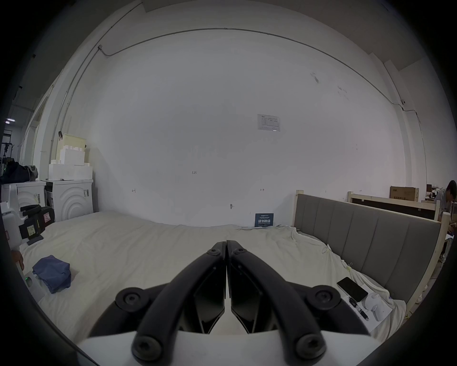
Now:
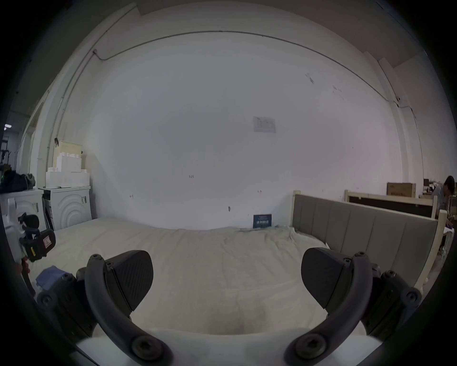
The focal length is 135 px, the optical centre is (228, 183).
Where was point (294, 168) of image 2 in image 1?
[297, 167]
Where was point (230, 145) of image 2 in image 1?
[234, 142]
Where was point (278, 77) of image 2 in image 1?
[284, 77]
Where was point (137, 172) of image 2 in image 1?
[140, 167]
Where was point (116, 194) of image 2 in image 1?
[119, 188]
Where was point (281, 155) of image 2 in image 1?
[285, 154]
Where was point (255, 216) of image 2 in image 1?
[257, 214]
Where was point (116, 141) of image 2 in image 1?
[120, 136]
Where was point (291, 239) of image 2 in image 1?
[292, 239]
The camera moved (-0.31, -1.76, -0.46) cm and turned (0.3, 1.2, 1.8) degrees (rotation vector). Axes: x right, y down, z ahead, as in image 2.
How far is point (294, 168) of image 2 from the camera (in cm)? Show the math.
Match in image 1: (297, 167)
Lens distortion: too large to triangulate
Depth by eye ≈ 123.0 cm
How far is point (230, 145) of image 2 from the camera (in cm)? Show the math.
Match in image 1: (234, 142)
Lens distortion: small
Corrected for the turn = (234, 142) rotated by (-0.3, -1.2, -1.8) degrees = (230, 143)
Disparity in y = 143 - 145 = -2 px, too small to triangulate
Depth by eye ≈ 119.5 cm
